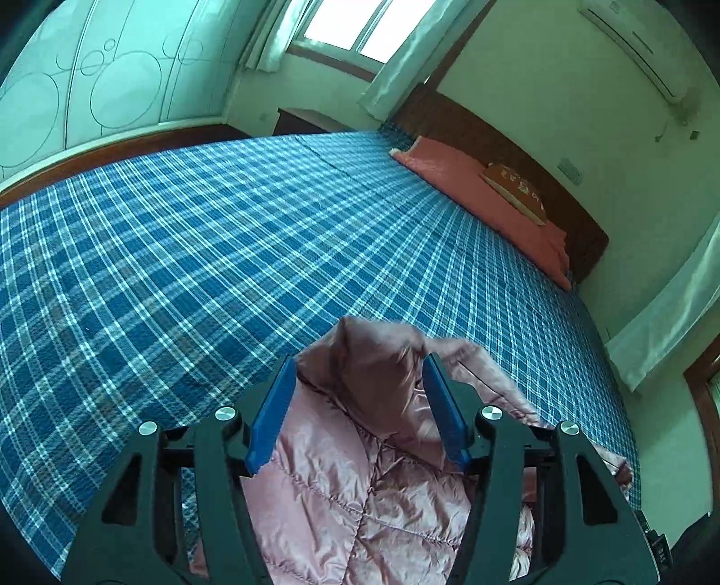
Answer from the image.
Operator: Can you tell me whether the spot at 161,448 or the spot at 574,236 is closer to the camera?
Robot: The spot at 161,448.
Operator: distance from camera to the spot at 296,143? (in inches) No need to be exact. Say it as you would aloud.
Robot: Twenty-five inches.
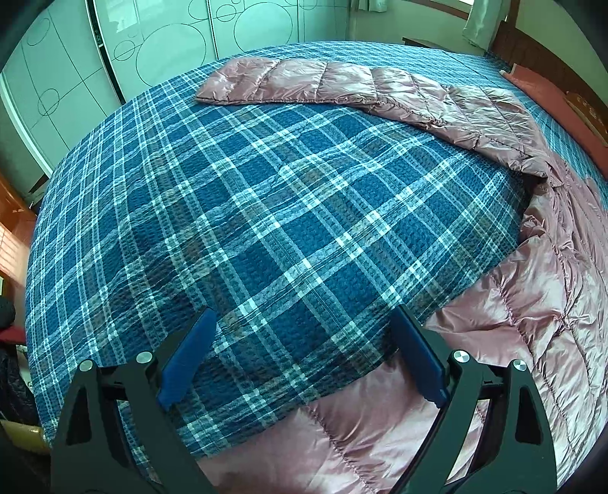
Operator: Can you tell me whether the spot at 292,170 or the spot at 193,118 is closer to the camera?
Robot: The spot at 292,170.
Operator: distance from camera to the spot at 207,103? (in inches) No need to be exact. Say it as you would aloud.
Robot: Nine inches.
